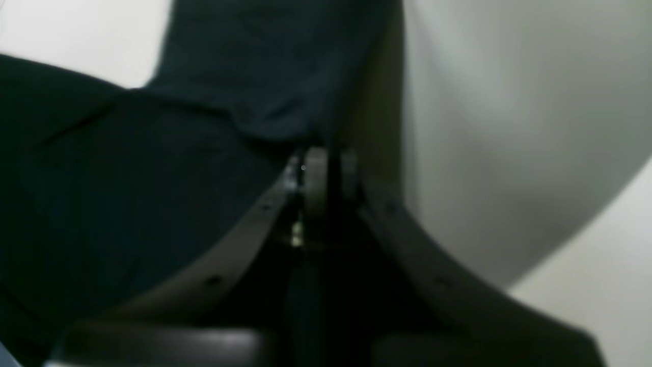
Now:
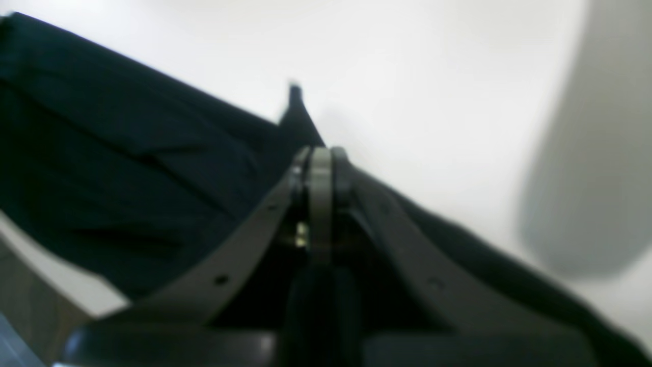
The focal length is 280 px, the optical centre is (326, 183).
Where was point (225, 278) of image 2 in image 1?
on the gripper
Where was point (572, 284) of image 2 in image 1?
out of view
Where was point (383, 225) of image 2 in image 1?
on the gripper
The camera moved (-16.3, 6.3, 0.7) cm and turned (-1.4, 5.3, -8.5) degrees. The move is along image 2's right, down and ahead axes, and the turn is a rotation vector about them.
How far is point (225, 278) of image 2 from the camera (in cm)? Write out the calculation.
In image 1: it moves with the camera, so can't triangulate
Depth by eye ≈ 5.9 cm
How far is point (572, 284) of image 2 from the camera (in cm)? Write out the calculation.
In image 1: out of view, so can't triangulate
Depth by eye ≈ 16.5 cm
